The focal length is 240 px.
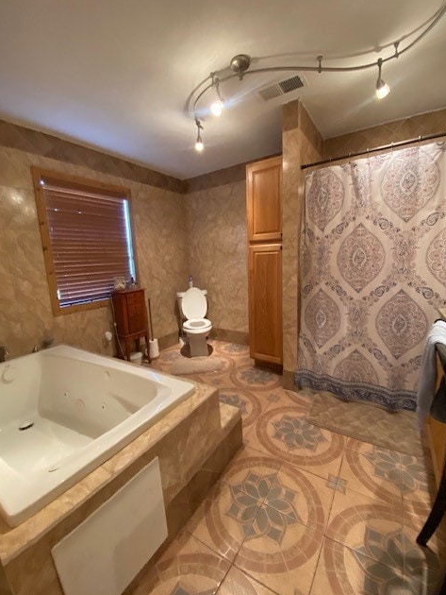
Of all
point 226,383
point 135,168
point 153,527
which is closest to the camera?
point 153,527

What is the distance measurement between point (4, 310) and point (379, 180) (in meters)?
2.95

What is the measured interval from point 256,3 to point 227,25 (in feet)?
0.52

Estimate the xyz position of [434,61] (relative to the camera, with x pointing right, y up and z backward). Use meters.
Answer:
(1.26, 1.40, -1.46)

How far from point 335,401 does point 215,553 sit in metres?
1.37

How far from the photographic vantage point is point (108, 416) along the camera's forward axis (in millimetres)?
1547

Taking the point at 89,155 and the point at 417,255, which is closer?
the point at 417,255

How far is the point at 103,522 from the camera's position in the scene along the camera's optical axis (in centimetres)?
80

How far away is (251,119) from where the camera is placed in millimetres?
2018

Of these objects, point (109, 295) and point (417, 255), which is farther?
point (109, 295)

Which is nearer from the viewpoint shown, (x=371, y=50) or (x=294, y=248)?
(x=371, y=50)

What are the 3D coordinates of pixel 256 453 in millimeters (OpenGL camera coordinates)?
(216, -990, -1540)

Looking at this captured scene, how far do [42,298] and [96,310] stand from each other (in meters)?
0.50

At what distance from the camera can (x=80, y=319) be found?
7.87 feet

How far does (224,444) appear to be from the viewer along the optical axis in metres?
1.42

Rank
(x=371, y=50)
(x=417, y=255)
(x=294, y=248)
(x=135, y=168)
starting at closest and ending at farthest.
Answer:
(x=371, y=50)
(x=417, y=255)
(x=294, y=248)
(x=135, y=168)

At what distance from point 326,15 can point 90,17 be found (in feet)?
3.60

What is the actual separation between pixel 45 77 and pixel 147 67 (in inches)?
25.0

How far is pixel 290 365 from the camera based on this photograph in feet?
7.21

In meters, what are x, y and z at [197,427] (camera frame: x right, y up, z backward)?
(-0.13, -0.64, -1.20)

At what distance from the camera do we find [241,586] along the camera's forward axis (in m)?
0.94

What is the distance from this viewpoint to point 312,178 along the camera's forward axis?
1.93m

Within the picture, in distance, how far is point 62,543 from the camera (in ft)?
2.30
